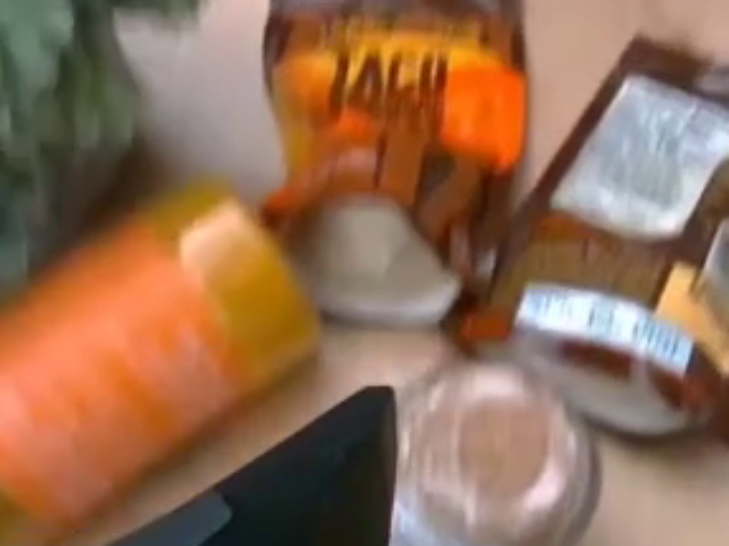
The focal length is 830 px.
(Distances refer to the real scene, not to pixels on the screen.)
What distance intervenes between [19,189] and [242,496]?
0.11 metres

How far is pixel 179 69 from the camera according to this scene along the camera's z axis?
0.26 metres

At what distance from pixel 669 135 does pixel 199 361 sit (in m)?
0.14

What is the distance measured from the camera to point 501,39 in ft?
0.82

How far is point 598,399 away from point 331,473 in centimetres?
11.6

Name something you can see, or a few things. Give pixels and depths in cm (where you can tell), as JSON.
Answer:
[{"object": "orange bottle", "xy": [74, 382], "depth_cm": 16.3}, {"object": "small clear jar", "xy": [491, 481]}]

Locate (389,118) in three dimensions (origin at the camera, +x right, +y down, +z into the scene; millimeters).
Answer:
(7, -41, 221)

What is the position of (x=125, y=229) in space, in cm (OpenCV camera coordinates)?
(-4.8, -0.9, 17.6)

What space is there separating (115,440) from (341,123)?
89 millimetres

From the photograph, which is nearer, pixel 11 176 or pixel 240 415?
pixel 11 176

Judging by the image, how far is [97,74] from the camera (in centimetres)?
16.1

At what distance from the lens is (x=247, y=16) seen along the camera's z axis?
267mm

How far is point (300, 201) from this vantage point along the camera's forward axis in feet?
0.64

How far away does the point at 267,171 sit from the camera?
9.30 inches

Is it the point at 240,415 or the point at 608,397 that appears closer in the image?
the point at 608,397

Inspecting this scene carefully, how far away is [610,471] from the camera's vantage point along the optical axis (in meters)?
0.19

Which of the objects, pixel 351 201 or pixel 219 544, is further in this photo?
pixel 351 201

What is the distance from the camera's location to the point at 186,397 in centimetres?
17.2
